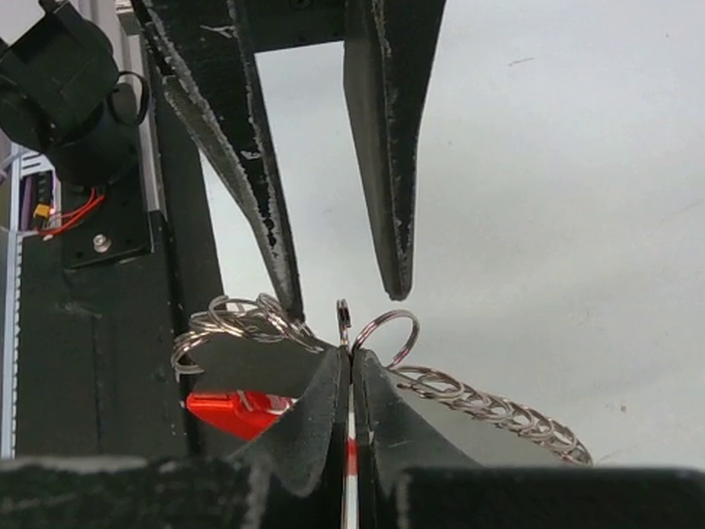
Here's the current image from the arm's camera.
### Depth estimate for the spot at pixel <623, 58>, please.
53.5 cm.

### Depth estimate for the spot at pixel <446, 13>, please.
58.5 cm.

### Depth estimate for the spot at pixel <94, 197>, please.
47.8 cm.

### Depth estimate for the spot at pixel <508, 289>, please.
42.1 cm.

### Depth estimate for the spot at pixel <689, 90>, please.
51.0 cm.

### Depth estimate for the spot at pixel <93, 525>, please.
3.2 cm.

